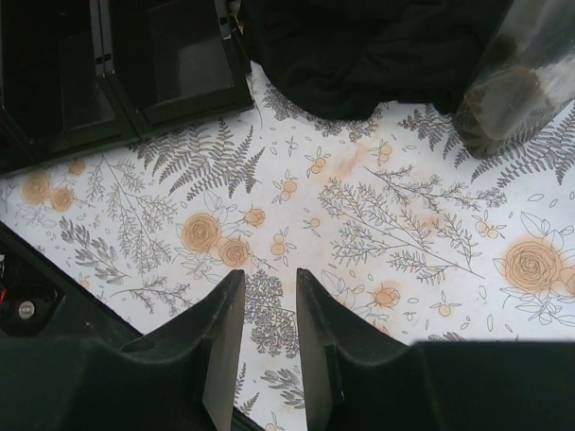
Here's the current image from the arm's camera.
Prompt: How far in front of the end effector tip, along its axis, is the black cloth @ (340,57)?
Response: Approx. 0.26 metres.

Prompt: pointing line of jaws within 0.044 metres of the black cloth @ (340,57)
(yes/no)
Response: No.

